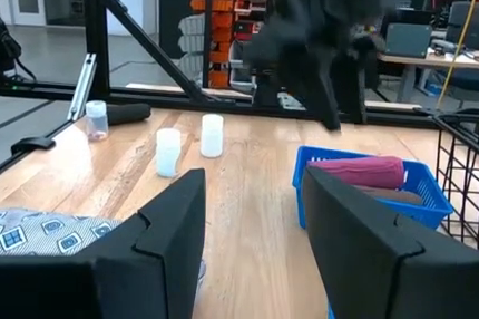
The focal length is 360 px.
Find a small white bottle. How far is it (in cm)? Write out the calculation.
Location: (96, 107)
Edges: (96, 100), (96, 139)
Apparent span = 139 - 100 = 39 px
Real span ~ 6.6 cm
Distance from the camera = focal length * real span / apparent span = 360 * 6.6 / 39 = 60.9 cm
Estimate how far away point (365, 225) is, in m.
0.069
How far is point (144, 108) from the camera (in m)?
0.698
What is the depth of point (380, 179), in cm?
41.0
